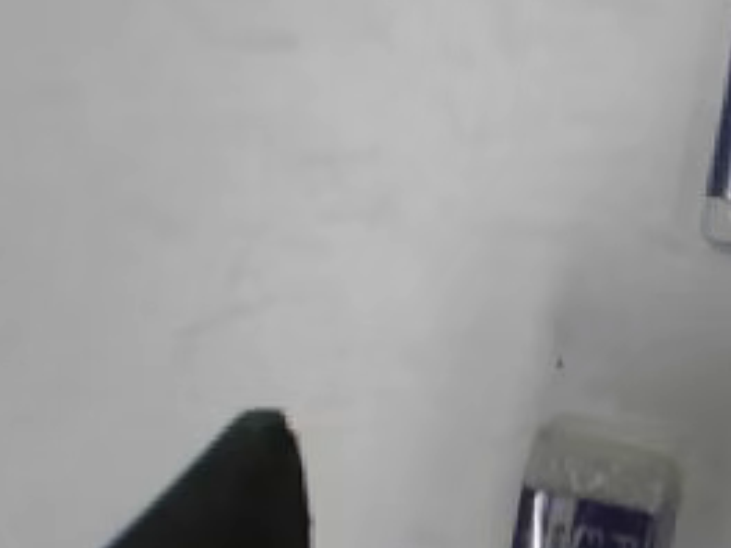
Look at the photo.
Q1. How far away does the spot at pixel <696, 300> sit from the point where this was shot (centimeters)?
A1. 18.0 centimeters

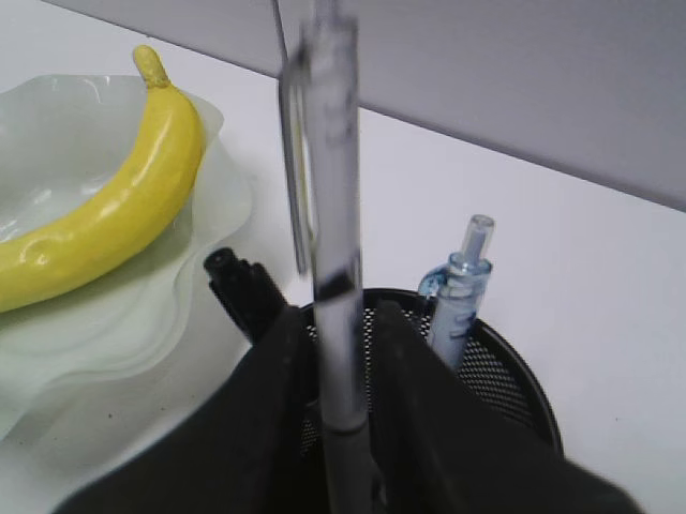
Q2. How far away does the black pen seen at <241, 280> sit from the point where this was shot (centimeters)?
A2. 12.7 centimeters

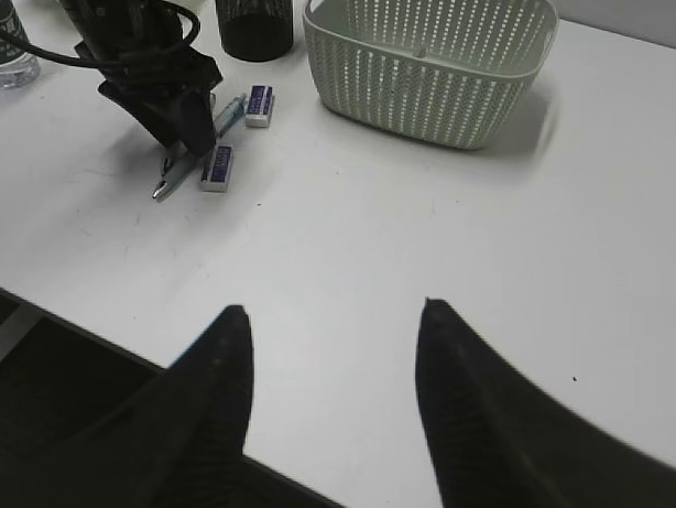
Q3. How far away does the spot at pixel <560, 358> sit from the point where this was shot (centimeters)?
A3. 36.9 centimeters

